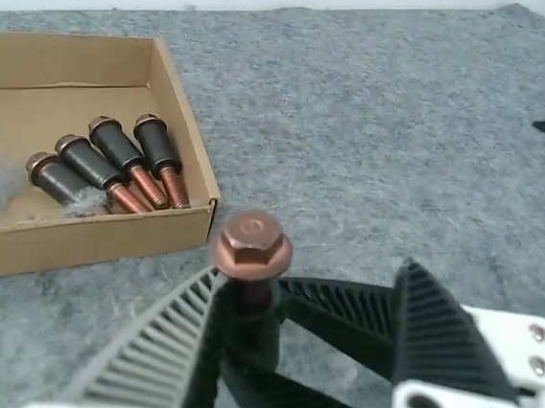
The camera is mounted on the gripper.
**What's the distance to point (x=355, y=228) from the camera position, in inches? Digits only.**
12.0

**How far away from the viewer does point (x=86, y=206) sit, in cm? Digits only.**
24.0

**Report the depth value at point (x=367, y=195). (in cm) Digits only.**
32.9

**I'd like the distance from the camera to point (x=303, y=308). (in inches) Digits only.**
5.2

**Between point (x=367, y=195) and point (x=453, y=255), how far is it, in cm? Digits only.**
7.5

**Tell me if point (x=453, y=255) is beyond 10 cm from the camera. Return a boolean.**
True

